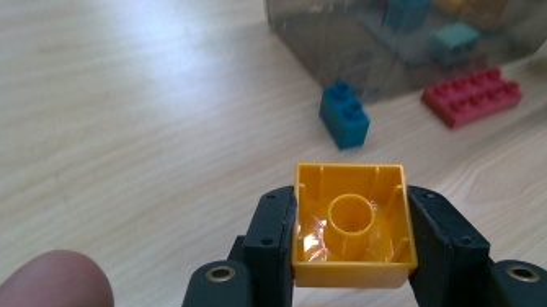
Input: What depth would a depth sensor at the camera report for the flat red plate?
A. 114 mm
B. 226 mm
C. 58 mm
Output: B. 226 mm
Input: Hey, how wide's the blue brick?
A. 13 mm
B. 7 mm
C. 4 mm
D. 24 mm
Output: D. 24 mm
Input: How long is the blue brick in actual size?
A. 38 mm
B. 25 mm
Output: A. 38 mm
